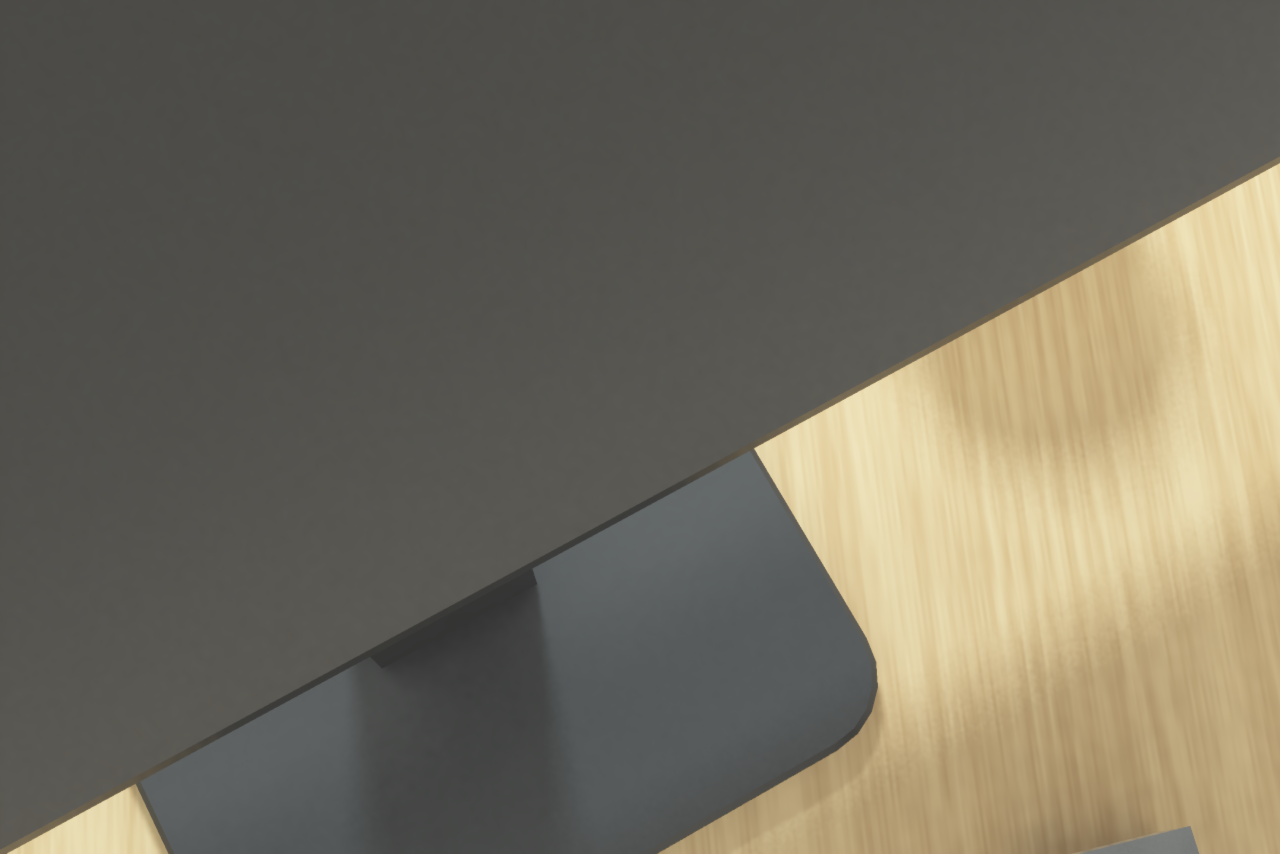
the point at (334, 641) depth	17 in
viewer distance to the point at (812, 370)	18 in
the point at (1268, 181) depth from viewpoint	24 in
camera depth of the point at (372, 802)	21 in
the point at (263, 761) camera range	21 in
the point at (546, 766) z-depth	21 in
